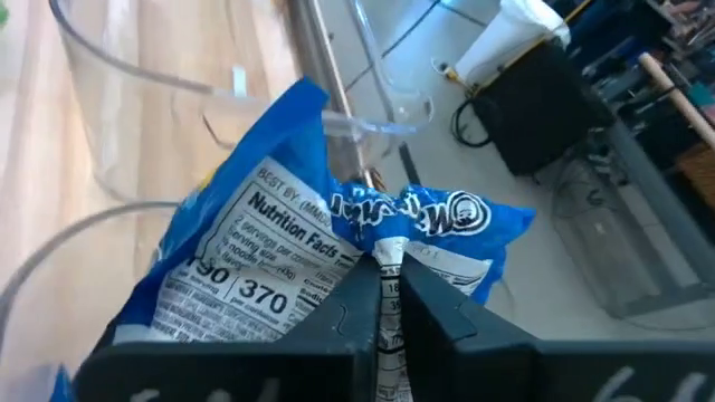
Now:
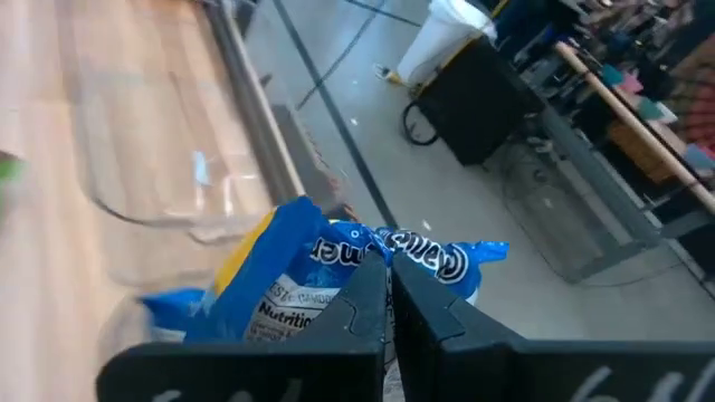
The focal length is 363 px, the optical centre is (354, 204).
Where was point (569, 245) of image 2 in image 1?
[618, 276]
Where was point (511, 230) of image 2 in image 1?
[555, 250]
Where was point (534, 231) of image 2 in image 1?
[581, 256]
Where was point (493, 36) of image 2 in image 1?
[566, 40]
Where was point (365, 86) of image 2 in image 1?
[420, 78]
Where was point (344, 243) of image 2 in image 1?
moved
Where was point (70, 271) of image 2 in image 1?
[51, 165]
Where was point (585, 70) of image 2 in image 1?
[671, 86]
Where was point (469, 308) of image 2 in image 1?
on the gripper
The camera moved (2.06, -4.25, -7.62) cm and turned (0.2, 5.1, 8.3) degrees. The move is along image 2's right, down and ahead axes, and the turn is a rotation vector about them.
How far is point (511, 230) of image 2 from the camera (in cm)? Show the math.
In image 1: (555, 250)
Lens distortion: small
With the camera's turn undone = (555, 250) rotated by (-0.2, -5.1, -8.3) degrees = (519, 223)
Shift in x = 519 − 511 = 8 px, too small to triangulate
Depth ≈ 210.7 cm
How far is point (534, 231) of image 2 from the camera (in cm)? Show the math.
In image 1: (581, 256)
Lens distortion: small
With the camera's turn undone = (581, 256) rotated by (-0.2, -5.1, -8.3) degrees = (543, 225)
Shift in x = 543 − 534 = 9 px, too small to triangulate
Depth ≈ 222.5 cm
